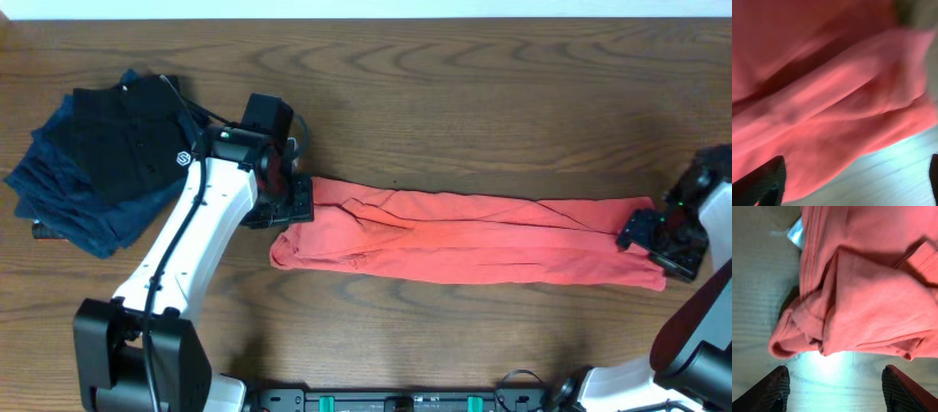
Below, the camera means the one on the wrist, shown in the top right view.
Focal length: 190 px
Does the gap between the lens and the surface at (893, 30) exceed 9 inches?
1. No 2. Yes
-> 1
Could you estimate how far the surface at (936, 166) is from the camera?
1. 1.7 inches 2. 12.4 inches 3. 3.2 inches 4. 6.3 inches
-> 3
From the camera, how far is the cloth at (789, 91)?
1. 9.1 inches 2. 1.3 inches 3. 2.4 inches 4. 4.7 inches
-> 4
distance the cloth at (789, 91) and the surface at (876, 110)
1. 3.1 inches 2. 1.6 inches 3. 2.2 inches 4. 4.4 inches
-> 3
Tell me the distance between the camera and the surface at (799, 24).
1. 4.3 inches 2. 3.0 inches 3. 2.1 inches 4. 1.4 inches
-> 1
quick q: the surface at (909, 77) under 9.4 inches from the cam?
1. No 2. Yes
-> 2
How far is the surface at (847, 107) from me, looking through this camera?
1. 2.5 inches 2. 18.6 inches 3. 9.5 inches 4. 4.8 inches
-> 4
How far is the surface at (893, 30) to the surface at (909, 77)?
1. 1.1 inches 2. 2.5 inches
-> 1
